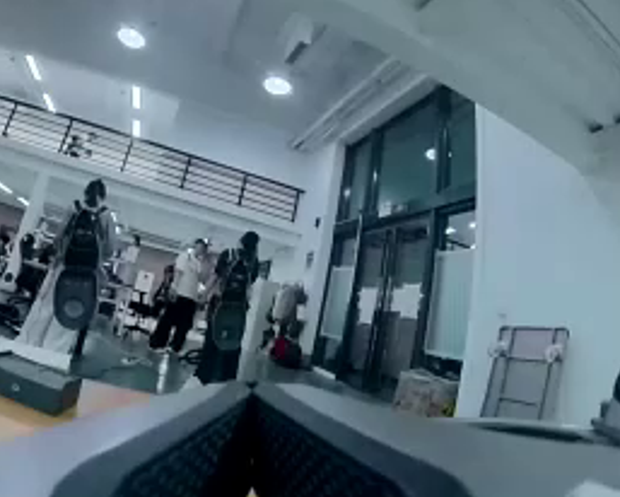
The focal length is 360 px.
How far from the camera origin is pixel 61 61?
512.2cm

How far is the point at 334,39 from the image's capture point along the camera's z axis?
5.067m

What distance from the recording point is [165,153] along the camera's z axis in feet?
20.693

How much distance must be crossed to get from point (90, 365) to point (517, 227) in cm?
404.7

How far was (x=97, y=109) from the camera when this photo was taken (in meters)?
5.842

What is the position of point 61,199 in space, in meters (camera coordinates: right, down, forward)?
(-4.456, -0.823, 5.567)

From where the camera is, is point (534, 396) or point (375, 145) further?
point (375, 145)

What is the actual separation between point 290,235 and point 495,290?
4273mm

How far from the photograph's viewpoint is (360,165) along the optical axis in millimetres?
6590

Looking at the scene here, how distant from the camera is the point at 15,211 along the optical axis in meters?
5.323

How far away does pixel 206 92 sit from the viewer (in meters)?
6.385

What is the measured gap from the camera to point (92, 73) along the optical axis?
5497 millimetres

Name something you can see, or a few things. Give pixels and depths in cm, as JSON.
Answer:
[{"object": "black box", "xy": [32, 384], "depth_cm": 71.9}]

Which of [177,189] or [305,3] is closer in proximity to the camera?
[305,3]

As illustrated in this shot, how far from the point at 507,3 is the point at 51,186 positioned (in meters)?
6.909

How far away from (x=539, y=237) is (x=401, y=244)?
2.354 meters

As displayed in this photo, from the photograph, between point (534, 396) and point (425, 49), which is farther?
point (534, 396)

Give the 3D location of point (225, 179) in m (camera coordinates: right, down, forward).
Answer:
(-1.608, -1.317, 6.748)
